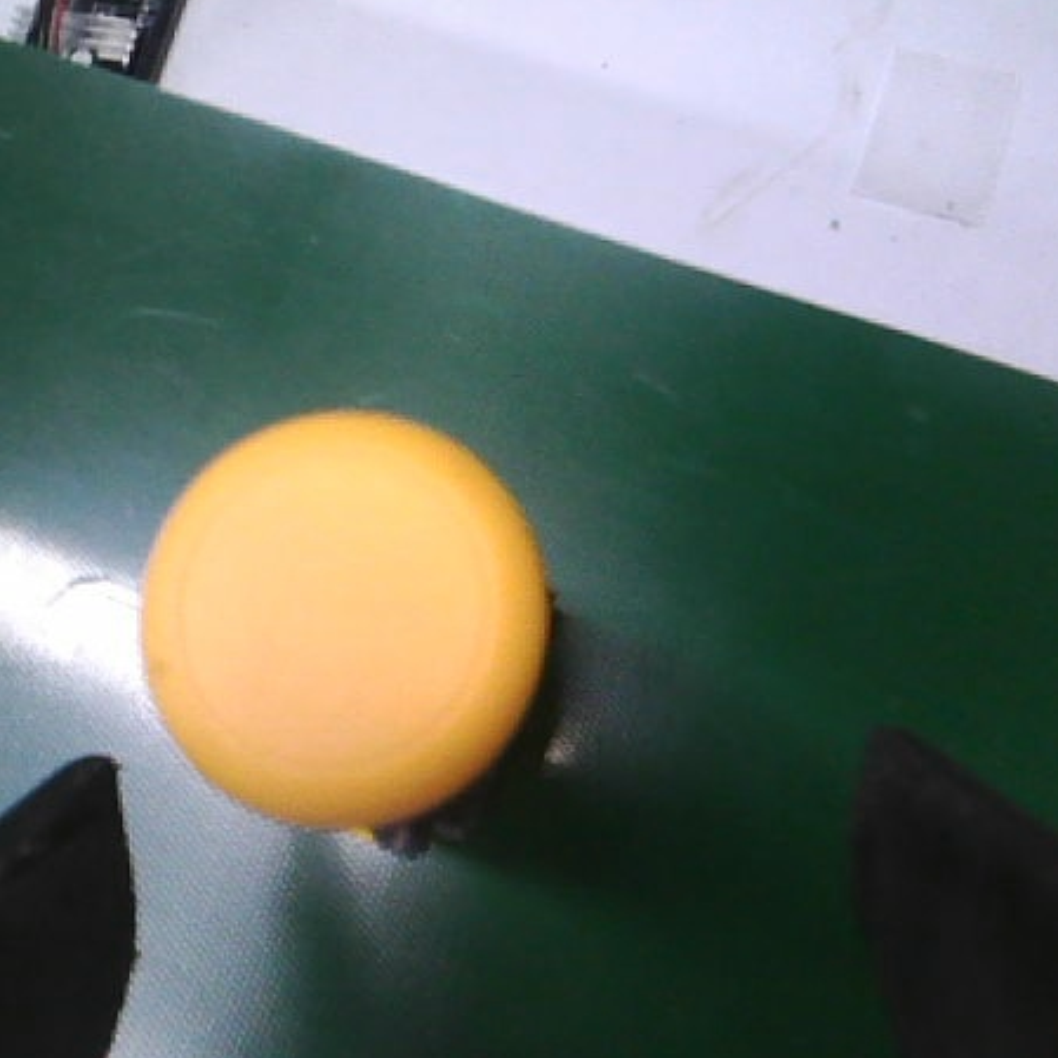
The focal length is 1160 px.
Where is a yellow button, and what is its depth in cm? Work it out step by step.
Location: (349, 604)
Endpoints: (346, 413), (346, 825)
Apparent size = 825 - 413 = 412 px
Real size ~ 4.0 cm
Distance = focal length * real size / apparent size = 1160 * 4.0 / 412 = 11.3 cm
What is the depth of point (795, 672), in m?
0.175
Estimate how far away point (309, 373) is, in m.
0.191
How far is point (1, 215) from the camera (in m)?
0.201
